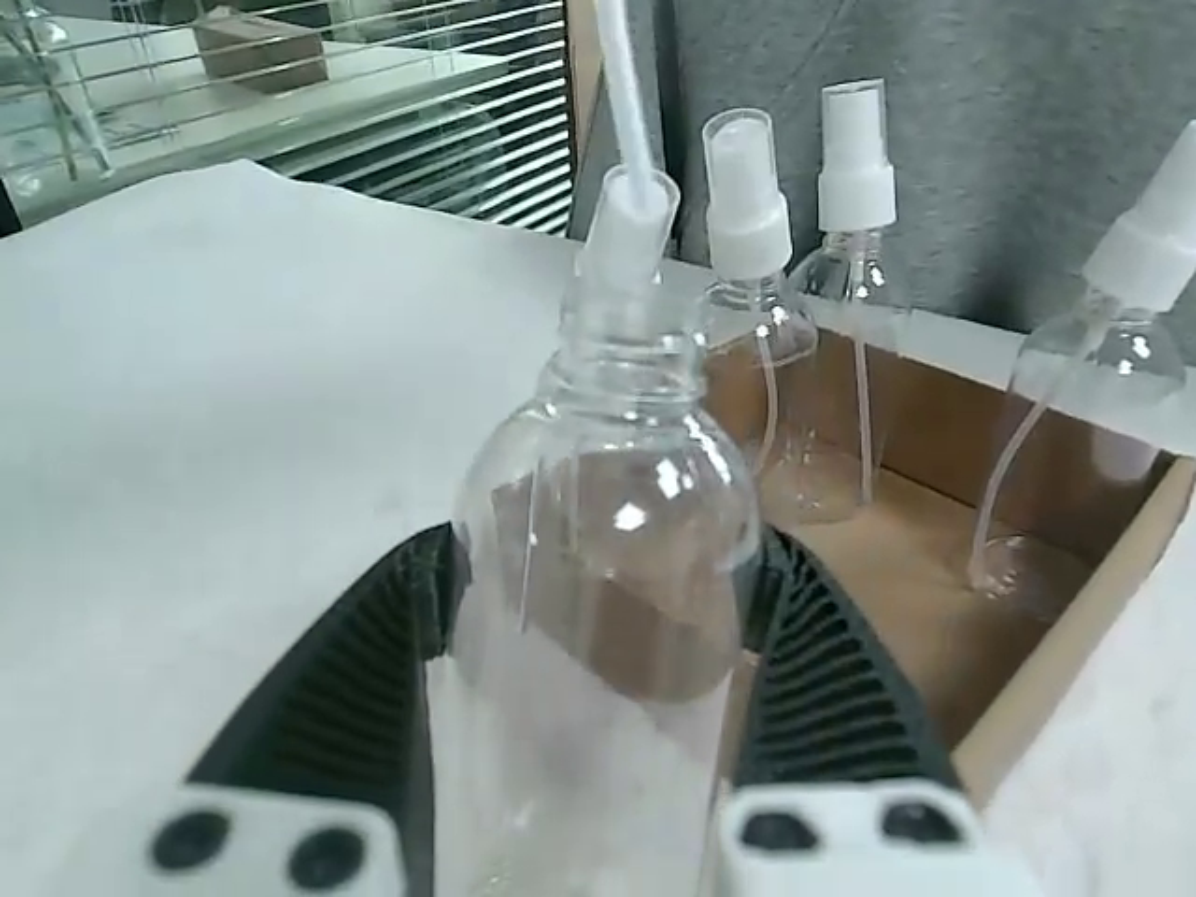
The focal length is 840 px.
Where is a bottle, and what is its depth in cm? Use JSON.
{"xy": [862, 316], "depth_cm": 27.1}
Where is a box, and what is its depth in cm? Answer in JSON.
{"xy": [991, 668], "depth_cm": 26.9}
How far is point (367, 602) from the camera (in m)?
0.11
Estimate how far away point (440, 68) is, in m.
0.87
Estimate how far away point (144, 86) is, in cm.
67.9
